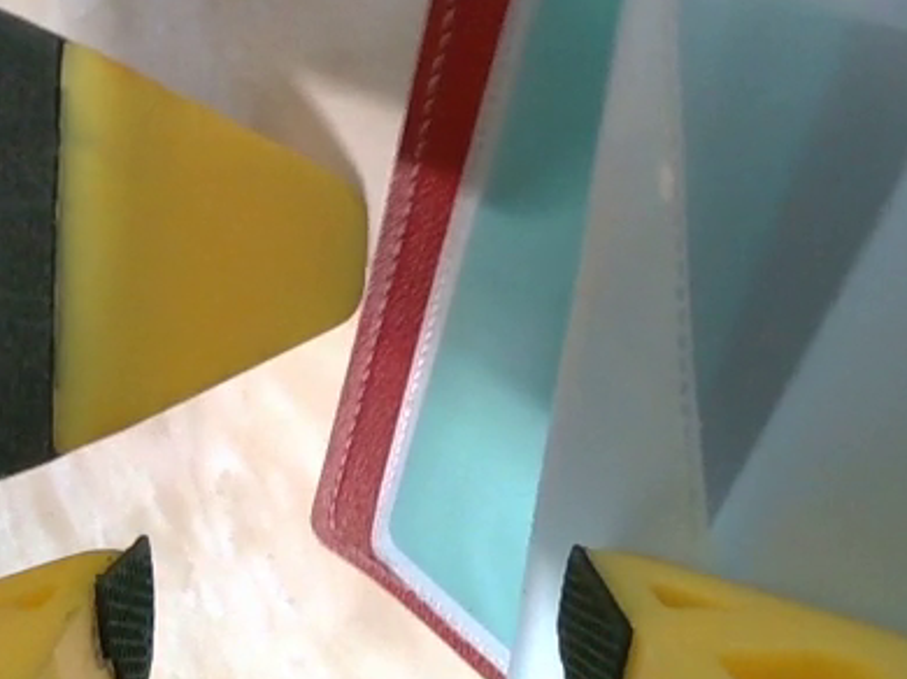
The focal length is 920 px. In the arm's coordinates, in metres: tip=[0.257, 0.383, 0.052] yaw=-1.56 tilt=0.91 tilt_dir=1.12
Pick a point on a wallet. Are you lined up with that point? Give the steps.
Wallet: at (729, 303)
Spot straight below the gripper: (540, 519)
Gap right in the picture ≈ 0.020 m
Gap up in the picture ≈ 0.029 m
Picture right, in the arm's axes = (cos(yaw), sin(yaw)) = (cos(-1.56), sin(-1.56)) = (0.011, -1.000)
Picture up, in the arm's axes = (-sin(yaw), cos(yaw)) = (1.000, 0.011)
Move = gap right * picture right + gap up * picture up = 0.020 * (0.011, -1.000) + 0.029 * (1.000, 0.011) = (0.029, -0.020) m
New position = tip + move = (0.257, 0.383) + (0.029, -0.020) = (0.286, 0.363) m
Length of the move = sqrt(0.029^2 + (-0.020)^2) = 0.035 m
Lined up (within 0.02 m)? 0.035 >= 0.02, so no
